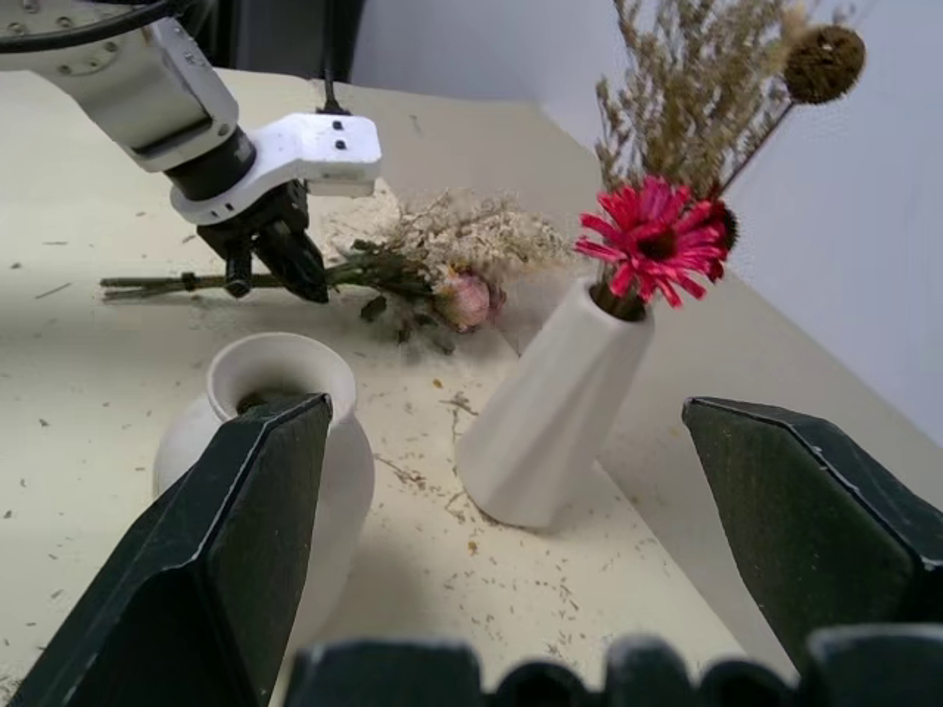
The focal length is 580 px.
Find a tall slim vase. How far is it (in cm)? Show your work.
Location: (535, 441)
Edge pixels: (514, 372), (605, 438)
Size in pixels = sqrt((605 - 514)**2 + (438 - 372)**2) = 112 px
Physical size ~ 6.2 cm
Distance = focal length * physical size / size in pixels = 580 * 6.2 / 112 = 32.1 cm
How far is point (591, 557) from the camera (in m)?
0.35
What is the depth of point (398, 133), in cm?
73.4
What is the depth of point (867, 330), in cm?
59.1
